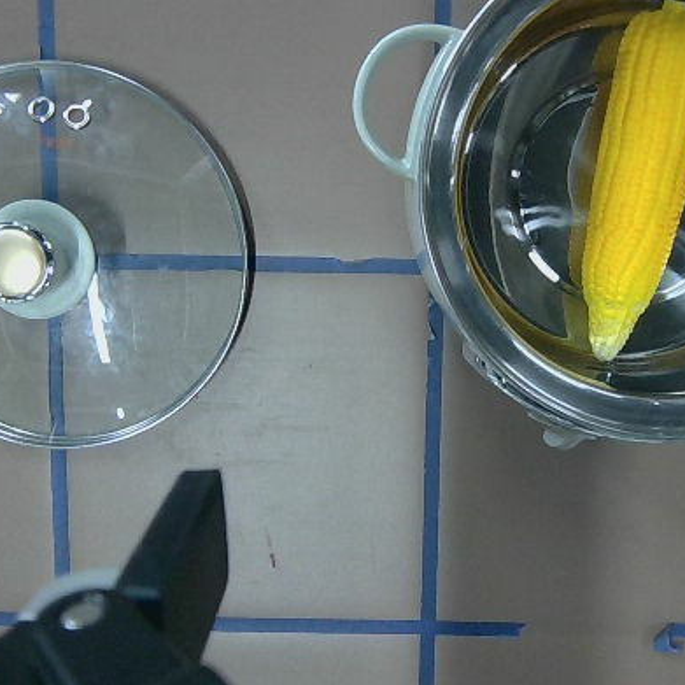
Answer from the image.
lateral correction for the corn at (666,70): right
TCP approach offset of the corn (inches): 11.1
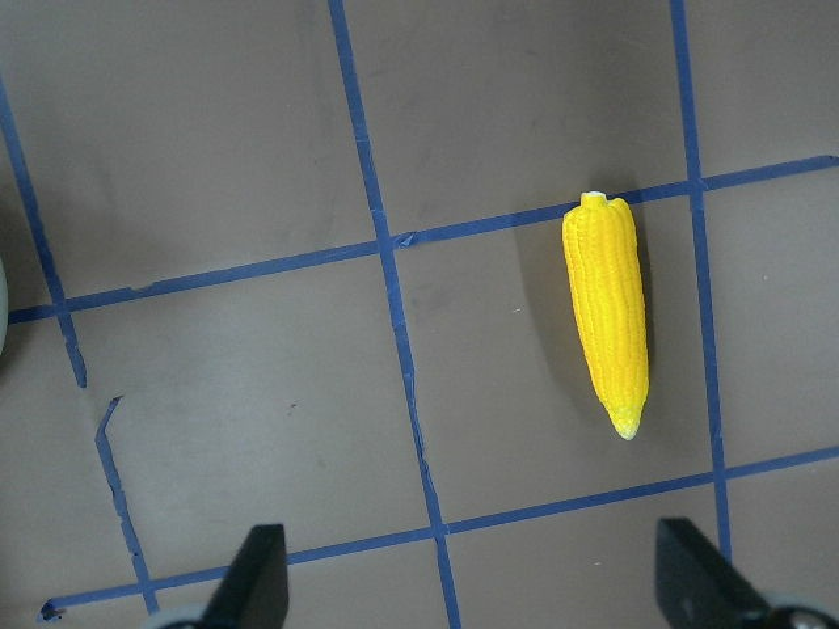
lateral correction for the corn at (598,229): right
TCP approach offset of the corn (inches): 10.6
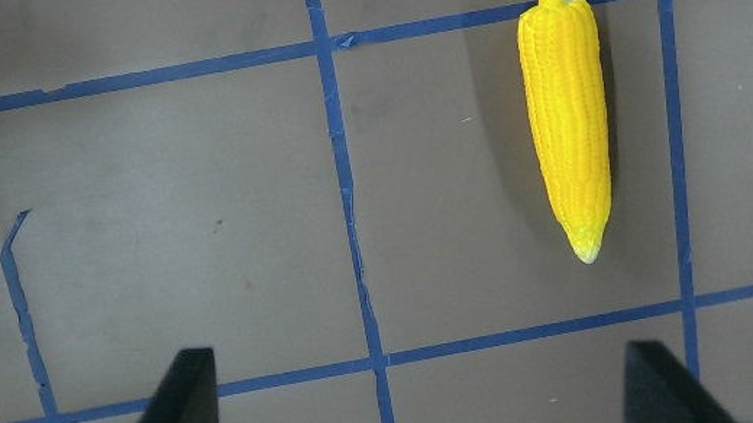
lateral correction for the corn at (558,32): right
TCP approach offset of the corn (inches): 10.7
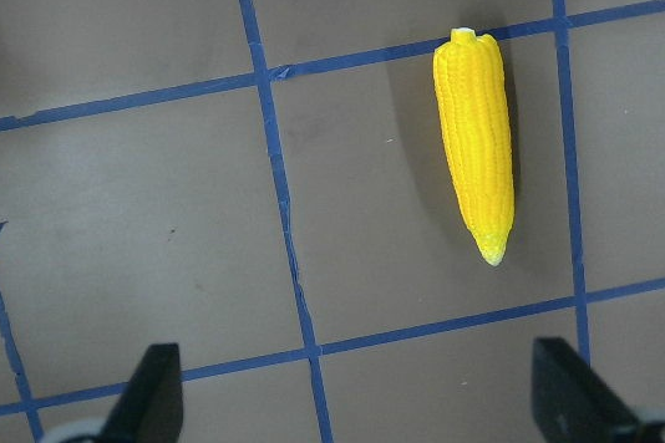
lateral correction for the corn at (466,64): right
TCP approach offset of the corn (inches): 10.4
